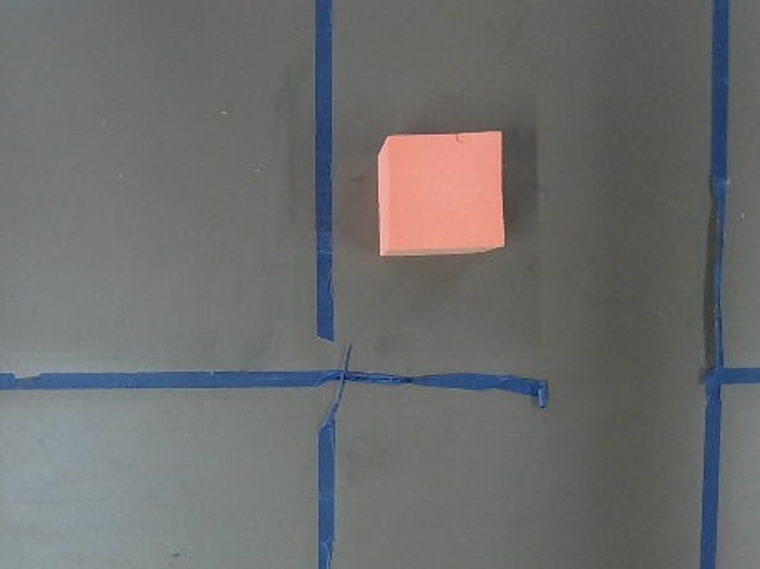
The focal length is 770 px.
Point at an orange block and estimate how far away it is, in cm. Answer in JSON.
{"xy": [440, 181], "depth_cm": 40.5}
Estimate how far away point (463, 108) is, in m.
0.459
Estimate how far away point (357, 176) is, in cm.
46.2
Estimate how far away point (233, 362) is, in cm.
47.0
